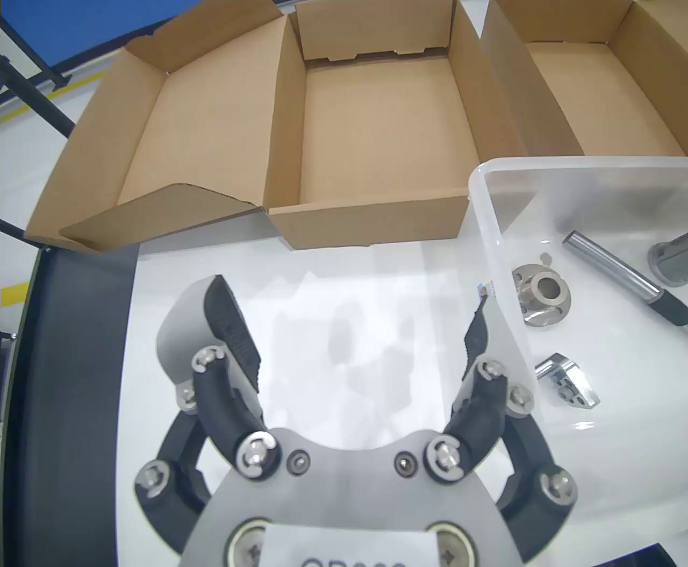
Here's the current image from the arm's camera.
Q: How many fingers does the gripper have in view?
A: Two fingers
Q: Give me the range from the camera to the long steel rod at (618, 273). Answer in centimeters. No need to be exact. Answer in a sentence.
A: That's 21cm.
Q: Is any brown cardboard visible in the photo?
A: Yes, brown cardboard is visible in the photo.
Q: Which of the round flanged hub at (541, 293) and the dark strip at (69, 386) is the camera farther from? Tell me briefly.
A: The dark strip, I'd say.
Q: What's the length of the vector from the round flanged hub at (541, 293) to the long steel rod at (618, 273), in centimeters? No need to be exact. Tell me briefly.
A: About 8cm, straight-line.
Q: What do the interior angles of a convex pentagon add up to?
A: The interior angles of a convex pentagon add up to 540 degrees.
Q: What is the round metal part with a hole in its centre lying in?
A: The round metal part is lying in the translucent white plastic bin.
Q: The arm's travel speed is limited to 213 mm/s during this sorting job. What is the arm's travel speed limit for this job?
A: 213 mm/s
